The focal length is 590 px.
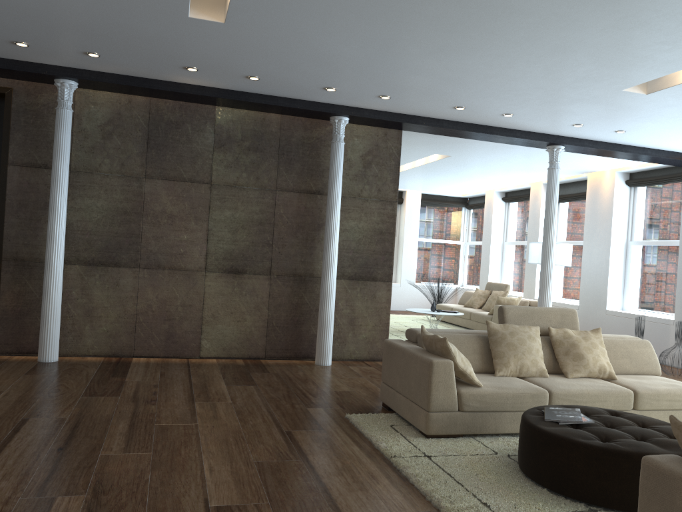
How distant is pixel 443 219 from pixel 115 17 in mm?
11748

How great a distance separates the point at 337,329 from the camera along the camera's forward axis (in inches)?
284

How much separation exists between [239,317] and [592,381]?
3.84m

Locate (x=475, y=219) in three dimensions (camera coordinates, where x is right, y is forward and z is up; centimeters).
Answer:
(345, 1519, 93)

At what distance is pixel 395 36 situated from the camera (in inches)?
178

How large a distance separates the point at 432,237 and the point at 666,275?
6.74 m

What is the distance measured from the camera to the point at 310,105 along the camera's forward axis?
6630mm

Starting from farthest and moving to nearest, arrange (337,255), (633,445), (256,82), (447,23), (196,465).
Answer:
(337,255), (256,82), (447,23), (196,465), (633,445)

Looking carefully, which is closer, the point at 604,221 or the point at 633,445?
the point at 633,445

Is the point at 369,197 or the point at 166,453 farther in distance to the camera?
the point at 369,197

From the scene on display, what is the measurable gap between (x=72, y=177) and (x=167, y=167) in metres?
0.99

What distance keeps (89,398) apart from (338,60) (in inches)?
139

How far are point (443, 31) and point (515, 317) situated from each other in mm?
2488

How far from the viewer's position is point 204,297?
6774mm

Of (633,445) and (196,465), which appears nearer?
(633,445)

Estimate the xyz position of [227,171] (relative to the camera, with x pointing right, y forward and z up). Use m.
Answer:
(-1.31, 6.82, 0.97)

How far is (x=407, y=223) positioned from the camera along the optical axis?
1472 cm

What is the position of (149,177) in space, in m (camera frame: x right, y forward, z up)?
(-2.13, 6.58, 0.87)

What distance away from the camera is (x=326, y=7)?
4.08 meters

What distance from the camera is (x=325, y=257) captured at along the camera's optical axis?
22.6 feet

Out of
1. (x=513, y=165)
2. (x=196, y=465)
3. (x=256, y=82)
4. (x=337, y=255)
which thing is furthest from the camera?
(x=513, y=165)

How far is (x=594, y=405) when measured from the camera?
181 inches

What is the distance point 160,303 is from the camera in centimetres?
664
